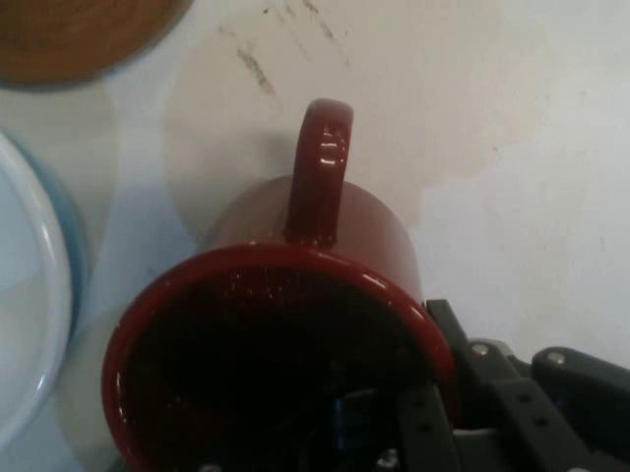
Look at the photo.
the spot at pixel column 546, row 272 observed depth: 25.0 cm
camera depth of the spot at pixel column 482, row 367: 12.9 cm
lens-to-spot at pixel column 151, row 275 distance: 25.8 cm
